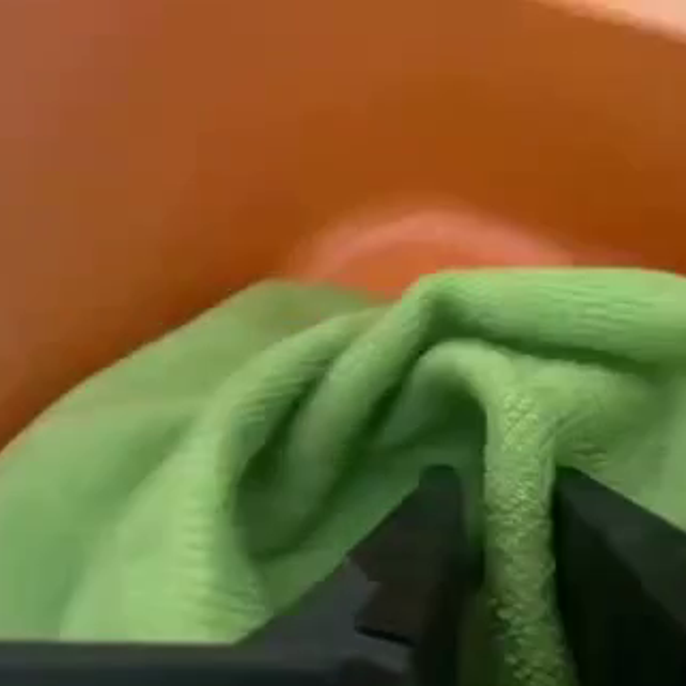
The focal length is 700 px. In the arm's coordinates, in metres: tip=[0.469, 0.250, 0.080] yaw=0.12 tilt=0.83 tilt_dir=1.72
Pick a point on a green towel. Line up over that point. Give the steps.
Green towel: pixel (176, 501)
Spot straight below the gripper: (505, 513)
Error right in the image: about -0.048 m
Error up in the image: about -0.001 m
Image right, in the arm's axes = (cos(yaw), sin(yaw)) = (cos(0.12), sin(0.12)) = (0.993, 0.120)
Image up, in the arm's axes = (-sin(yaw), cos(yaw)) = (-0.120, 0.993)
Move = error right * image right + error up * image up = -0.048 * (0.993, 0.120) + (-0.001) * (-0.120, 0.993) = (-0.048, -0.007) m
New position = tip + move = (0.469, 0.250) + (-0.048, -0.007) = (0.421, 0.243) m
Distance to move = sqrt((-0.048)^2 + (-0.007)^2) = 0.049 m
Lined up already (within 0.02 m)? 0.049 >= 0.02, so no
